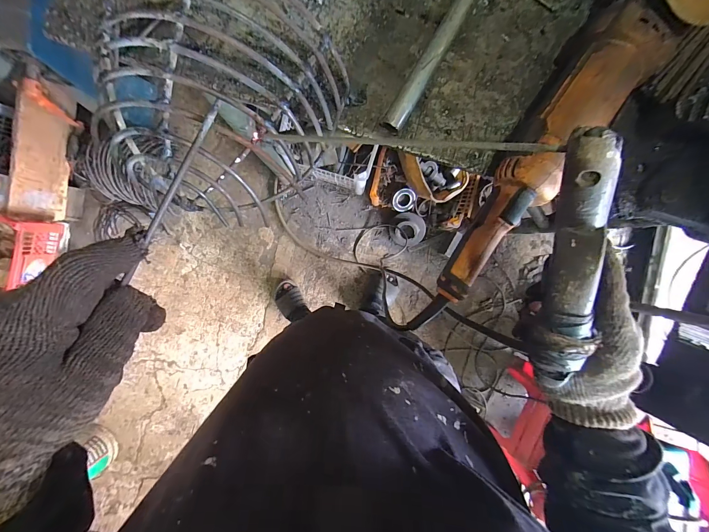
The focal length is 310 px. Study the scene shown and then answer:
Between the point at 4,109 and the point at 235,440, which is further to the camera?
the point at 4,109

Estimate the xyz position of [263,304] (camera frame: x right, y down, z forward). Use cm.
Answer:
(-37.1, 15.6, 125.1)

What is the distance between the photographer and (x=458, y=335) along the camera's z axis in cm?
125.4

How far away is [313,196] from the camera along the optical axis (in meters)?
1.214

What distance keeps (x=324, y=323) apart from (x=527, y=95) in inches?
13.78

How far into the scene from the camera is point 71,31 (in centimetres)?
32.1

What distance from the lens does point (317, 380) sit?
26.1 cm

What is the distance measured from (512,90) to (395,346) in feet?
1.028

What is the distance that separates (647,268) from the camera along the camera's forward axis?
122.3 centimetres

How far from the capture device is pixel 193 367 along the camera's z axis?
49.63 inches

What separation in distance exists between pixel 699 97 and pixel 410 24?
0.290 m

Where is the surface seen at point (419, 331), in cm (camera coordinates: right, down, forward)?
(26.8, 27.0, 126.6)

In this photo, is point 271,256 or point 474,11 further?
point 271,256

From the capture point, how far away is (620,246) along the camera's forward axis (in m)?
1.211

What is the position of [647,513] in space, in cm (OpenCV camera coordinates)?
(23.3, 19.7, 24.4)

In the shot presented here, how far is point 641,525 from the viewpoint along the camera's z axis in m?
0.243

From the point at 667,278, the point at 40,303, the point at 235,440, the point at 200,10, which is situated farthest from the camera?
the point at 667,278

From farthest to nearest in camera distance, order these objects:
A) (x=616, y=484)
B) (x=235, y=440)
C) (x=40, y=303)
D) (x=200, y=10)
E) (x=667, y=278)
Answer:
(x=667, y=278)
(x=200, y=10)
(x=616, y=484)
(x=235, y=440)
(x=40, y=303)

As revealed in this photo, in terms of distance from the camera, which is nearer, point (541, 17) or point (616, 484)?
point (616, 484)

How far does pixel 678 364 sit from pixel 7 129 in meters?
2.195

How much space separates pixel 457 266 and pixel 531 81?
23.0cm

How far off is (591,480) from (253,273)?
116.5 cm

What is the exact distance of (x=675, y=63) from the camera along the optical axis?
312 mm
